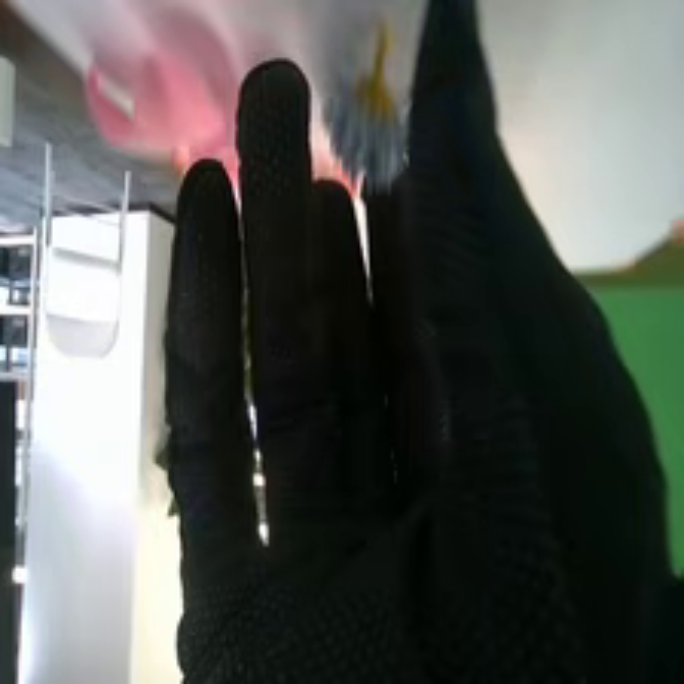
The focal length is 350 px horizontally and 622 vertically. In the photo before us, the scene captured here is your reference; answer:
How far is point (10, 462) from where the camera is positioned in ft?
1.83

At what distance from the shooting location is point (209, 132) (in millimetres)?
143

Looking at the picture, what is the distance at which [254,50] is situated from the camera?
0.422 ft

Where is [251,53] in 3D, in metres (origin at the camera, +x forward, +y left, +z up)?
(0.130, 0.035, 0.061)

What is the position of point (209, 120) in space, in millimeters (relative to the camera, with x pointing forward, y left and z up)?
(142, 56, 51)

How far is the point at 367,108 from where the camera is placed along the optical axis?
0.393 feet

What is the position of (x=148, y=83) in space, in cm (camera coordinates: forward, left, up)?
(13.5, 7.8, 5.7)

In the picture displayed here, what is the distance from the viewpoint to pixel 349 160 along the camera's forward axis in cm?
11.7

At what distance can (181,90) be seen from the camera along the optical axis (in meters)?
0.14

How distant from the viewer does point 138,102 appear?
0.14 metres

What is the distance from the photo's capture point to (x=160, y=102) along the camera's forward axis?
0.446 feet

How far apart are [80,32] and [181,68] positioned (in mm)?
34

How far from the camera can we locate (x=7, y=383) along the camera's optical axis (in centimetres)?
56.2
